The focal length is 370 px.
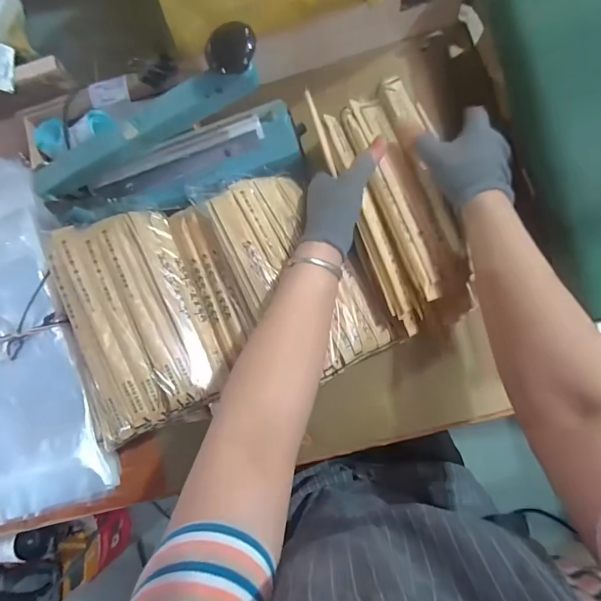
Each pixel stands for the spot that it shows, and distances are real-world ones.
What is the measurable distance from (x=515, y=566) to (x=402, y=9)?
1.855 ft

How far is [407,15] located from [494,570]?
1.893 feet

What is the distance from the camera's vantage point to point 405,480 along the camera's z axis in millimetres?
455

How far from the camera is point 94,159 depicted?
38.3cm

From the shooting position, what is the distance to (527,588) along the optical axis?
0.663 feet

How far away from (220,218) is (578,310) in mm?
348

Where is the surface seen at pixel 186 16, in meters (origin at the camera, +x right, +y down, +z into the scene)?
(-0.130, -0.323, 0.423)

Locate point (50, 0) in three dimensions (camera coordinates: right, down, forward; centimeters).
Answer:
(-74.6, -89.5, 111.2)

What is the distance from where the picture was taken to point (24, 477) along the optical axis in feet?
1.525

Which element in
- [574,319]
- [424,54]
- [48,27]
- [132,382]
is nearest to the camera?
[574,319]

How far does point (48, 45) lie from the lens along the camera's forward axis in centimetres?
115.3

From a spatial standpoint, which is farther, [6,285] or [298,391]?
[6,285]

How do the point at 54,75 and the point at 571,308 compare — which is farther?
the point at 54,75

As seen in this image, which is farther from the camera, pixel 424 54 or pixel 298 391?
pixel 424 54

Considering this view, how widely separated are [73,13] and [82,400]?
129.5 cm

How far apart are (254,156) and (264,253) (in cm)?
11.6

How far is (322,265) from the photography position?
14.12 inches

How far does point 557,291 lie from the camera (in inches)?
12.55

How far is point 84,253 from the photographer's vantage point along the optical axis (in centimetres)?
41.2

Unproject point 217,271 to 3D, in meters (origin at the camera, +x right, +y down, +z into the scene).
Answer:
(-0.099, -0.034, 0.442)

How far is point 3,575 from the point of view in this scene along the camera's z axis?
72.5 cm

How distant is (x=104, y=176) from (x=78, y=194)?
45 millimetres

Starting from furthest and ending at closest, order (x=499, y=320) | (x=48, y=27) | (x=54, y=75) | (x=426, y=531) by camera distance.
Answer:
(x=48, y=27) > (x=54, y=75) > (x=499, y=320) > (x=426, y=531)
